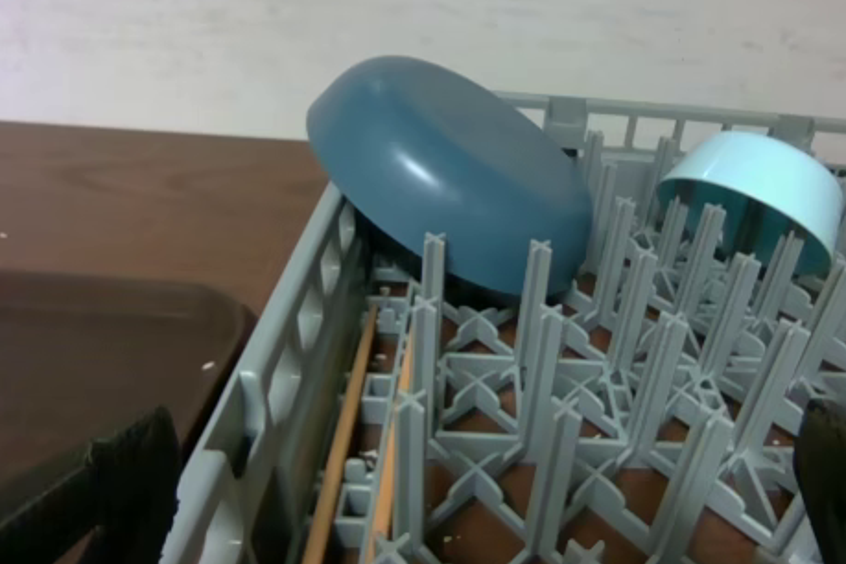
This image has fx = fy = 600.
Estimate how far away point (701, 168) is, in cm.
36.1
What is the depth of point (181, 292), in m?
0.373
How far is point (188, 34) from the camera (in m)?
0.554
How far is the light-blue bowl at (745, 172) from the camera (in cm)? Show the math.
Physical span ≈ 10.1 cm
Opposite edges: (671, 169), (838, 222)
Span in pixels = √((838 - 671)² + (222 - 169)²) = 175 px
Depth = focal length × physical span / span in pixels = 600 × 10.1 / 175 = 34.6 cm
